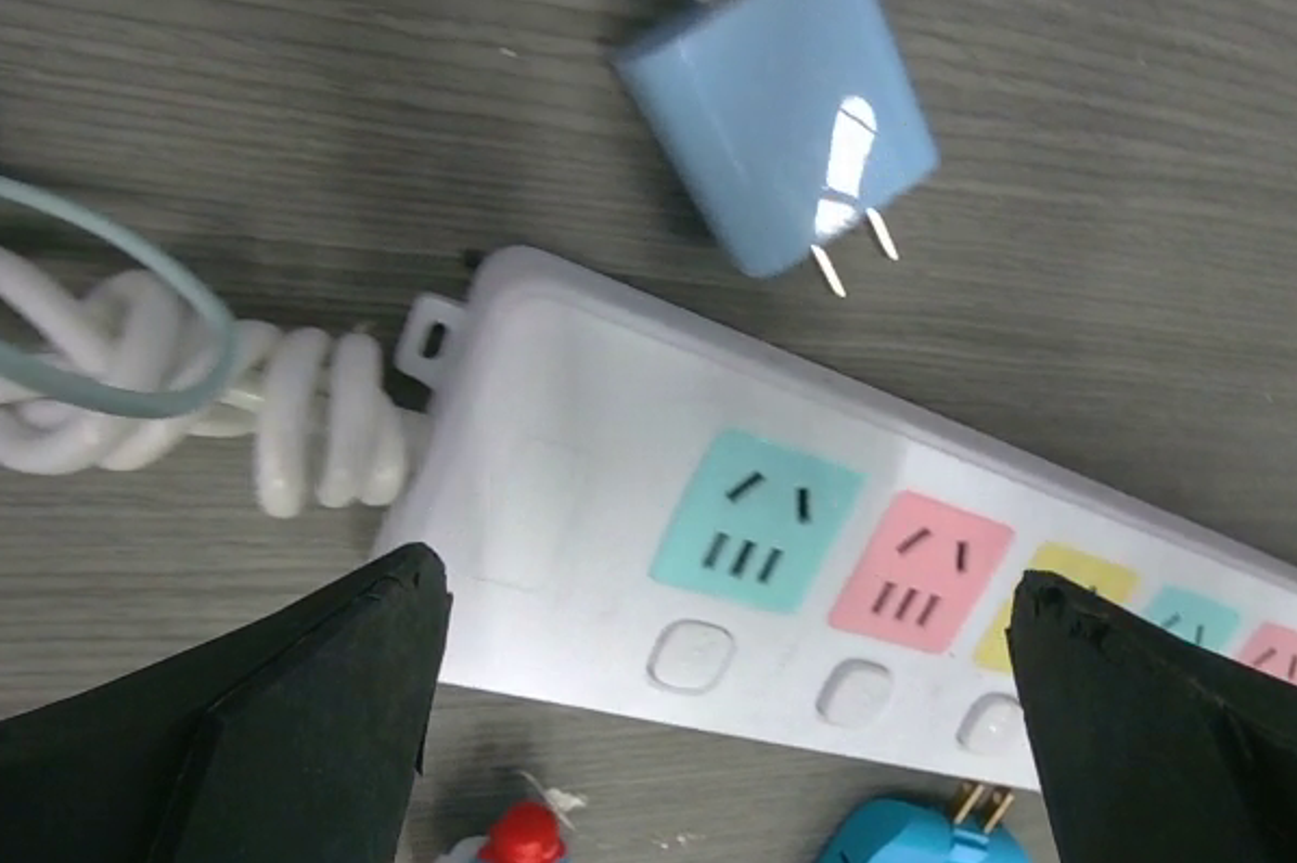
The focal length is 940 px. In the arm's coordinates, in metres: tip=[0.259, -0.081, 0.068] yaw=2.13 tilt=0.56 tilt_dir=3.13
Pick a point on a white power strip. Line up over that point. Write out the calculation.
White power strip: at (740, 543)
Where the gripper would land: (682, 514)
Error right in the picture ≈ 0.011 m
Error up in the picture ≈ -0.008 m
Picture right, in the arm's axes = (cos(yaw), sin(yaw)) = (cos(2.13), sin(2.13)) = (-0.531, 0.848)
Picture up, in the arm's axes = (-sin(yaw), cos(yaw)) = (-0.848, -0.531)
Move = error right × picture right + error up × picture up = 0.011 × (-0.531, 0.848) + (-0.008) × (-0.848, -0.531) = (0.001, 0.014) m
Target = tip + move = (0.259, -0.081) + (0.001, 0.014) = (0.260, -0.067) m
Distance to move = √(0.001² + 0.014²) = 0.014 m
Lined up before moving (within 0.02 m)? 0.014 < 0.02, so yes
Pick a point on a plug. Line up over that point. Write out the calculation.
Plug: at (766, 81)
Where the gripper would land: (682, 514)
Error right in the picture ≈ 0.016 m
Error up in the picture ≈ 0.075 m
Picture right, in the arm's axes = (cos(yaw), sin(yaw)) = (cos(2.13), sin(2.13)) = (-0.531, 0.848)
Picture up, in the arm's axes = (-sin(yaw), cos(yaw)) = (-0.848, -0.531)
Move = error right × picture right + error up × picture up = 0.016 × (-0.531, 0.848) + 0.075 × (-0.848, -0.531) = (-0.072, -0.026) m
Target = tip + move = (0.259, -0.081) + (-0.072, -0.026) = (0.187, -0.107) m
Distance to move = √((-0.072)² + (-0.026)²) = 0.077 m
Lined up before moving (within 0.02 m)? 0.077 ≥ 0.02, so no
